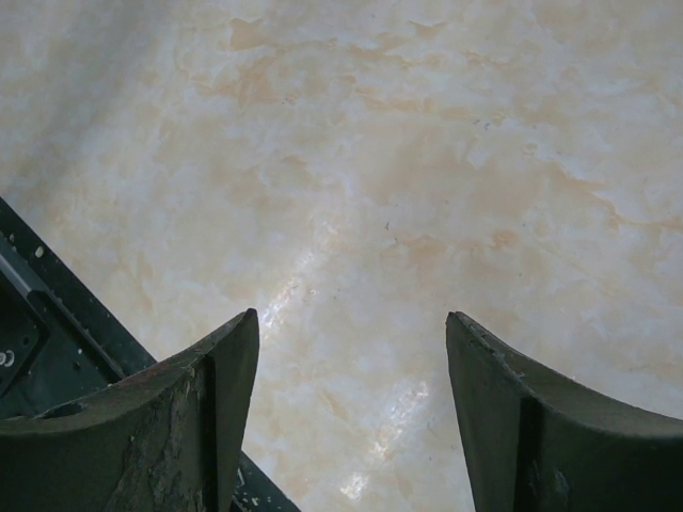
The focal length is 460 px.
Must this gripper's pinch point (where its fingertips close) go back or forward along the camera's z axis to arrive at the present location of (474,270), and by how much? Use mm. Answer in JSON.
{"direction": "forward", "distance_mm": 124}

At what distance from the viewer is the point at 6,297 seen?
1.322ft

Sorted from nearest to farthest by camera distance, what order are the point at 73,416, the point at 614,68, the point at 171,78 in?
the point at 73,416
the point at 614,68
the point at 171,78

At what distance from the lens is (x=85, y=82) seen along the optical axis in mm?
433

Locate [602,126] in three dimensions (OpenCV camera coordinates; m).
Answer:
(0.152, -0.075, 0.260)

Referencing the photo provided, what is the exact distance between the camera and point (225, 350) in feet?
0.37

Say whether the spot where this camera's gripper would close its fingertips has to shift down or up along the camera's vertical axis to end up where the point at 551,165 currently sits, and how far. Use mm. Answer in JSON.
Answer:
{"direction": "up", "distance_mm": 75}

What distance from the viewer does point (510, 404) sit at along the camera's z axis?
8.6cm

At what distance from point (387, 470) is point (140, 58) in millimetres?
390

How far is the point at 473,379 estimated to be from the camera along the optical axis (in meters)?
0.11

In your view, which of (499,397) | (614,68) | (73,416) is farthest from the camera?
(614,68)

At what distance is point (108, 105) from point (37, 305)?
0.603ft

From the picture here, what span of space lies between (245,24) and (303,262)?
20.6cm

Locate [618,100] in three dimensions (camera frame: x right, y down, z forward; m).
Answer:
(0.161, -0.090, 0.259)

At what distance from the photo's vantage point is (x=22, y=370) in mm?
385

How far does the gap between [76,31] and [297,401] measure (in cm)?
41.1

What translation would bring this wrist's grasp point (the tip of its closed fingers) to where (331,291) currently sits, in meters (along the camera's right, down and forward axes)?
(-0.010, 0.002, 0.156)

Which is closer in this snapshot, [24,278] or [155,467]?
[155,467]

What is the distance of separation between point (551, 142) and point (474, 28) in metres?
0.10

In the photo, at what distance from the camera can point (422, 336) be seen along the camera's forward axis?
0.28 m

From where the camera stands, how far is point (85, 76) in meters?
0.43

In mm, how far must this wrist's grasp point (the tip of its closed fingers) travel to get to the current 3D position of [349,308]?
149

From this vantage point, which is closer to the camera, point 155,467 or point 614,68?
point 155,467

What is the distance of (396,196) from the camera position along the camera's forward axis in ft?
0.98

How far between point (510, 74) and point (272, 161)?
0.17m

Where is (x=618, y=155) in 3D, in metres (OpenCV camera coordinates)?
(0.158, -0.057, 0.254)

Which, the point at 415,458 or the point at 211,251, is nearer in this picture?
the point at 415,458
